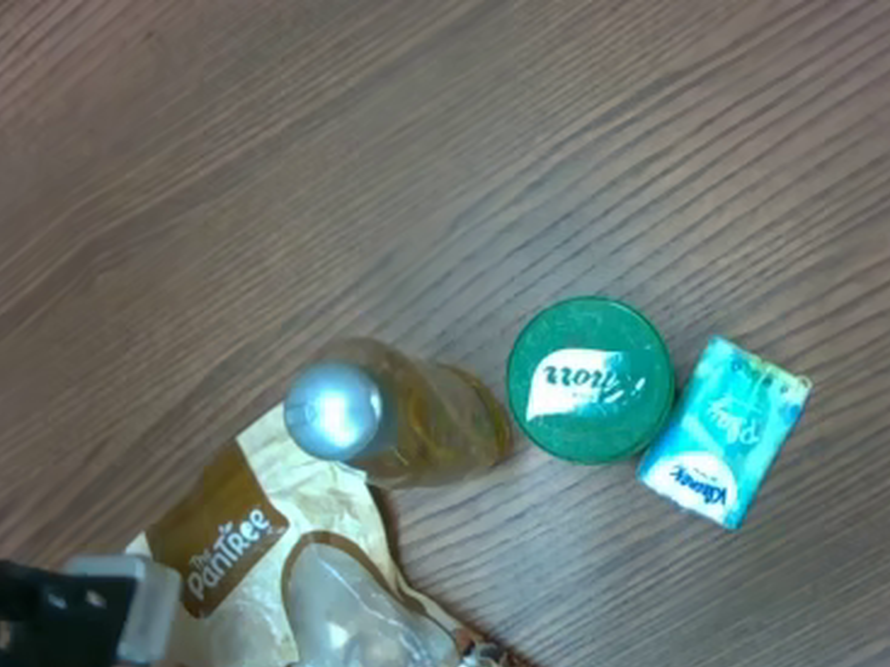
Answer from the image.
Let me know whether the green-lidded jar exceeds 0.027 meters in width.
Yes.
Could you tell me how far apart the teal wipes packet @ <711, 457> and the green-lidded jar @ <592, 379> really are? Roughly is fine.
I get 0.08 meters.
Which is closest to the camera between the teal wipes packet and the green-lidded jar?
The green-lidded jar is nearer.
